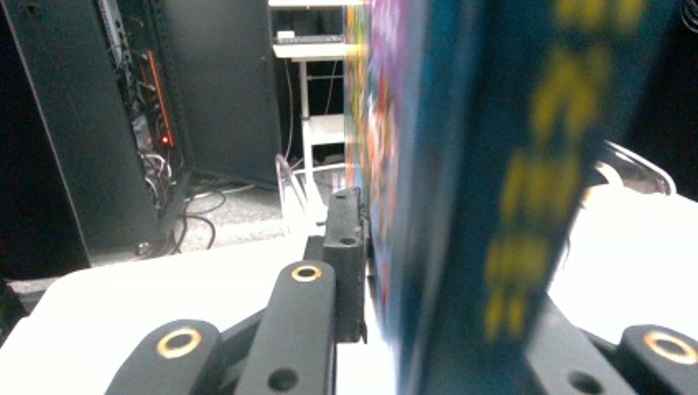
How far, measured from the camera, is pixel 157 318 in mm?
329

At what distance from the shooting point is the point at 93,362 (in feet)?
0.885

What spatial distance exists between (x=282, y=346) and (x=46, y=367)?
1.000 ft

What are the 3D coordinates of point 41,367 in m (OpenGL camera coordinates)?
(-0.220, -0.122, -0.255)

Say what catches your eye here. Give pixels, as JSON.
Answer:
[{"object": "book", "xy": [460, 190]}]

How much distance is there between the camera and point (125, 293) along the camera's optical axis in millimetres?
347

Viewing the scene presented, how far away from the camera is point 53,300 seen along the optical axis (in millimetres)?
315

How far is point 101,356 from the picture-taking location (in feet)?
0.911

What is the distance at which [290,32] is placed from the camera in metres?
1.451

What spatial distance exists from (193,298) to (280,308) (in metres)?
0.348

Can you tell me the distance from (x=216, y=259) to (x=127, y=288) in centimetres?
10.9

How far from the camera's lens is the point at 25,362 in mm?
255

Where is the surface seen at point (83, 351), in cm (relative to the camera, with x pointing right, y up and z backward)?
(-20.8, -12.0, -27.6)

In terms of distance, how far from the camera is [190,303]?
0.360 m
